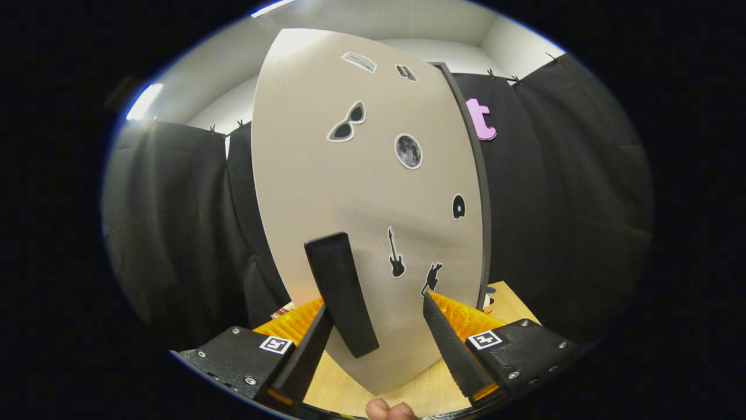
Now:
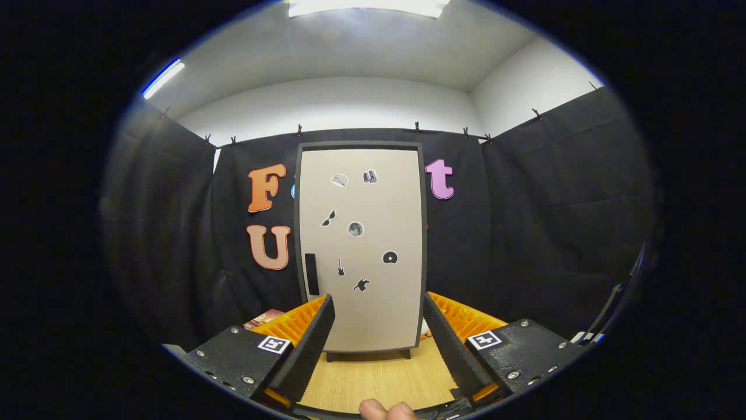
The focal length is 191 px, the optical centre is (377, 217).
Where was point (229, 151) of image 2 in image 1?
[240, 135]
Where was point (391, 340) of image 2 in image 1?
hidden
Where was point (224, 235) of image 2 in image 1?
[247, 220]
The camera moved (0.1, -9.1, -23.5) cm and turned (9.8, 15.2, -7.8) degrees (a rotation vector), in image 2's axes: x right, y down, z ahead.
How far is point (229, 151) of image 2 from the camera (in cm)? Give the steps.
Same point in image 1: (240, 135)
Lens distortion: too large to triangulate
Estimated depth ≈ 99.9 cm
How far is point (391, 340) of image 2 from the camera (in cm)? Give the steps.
Same point in image 1: hidden, so can't triangulate
Estimated depth ≈ 53.1 cm
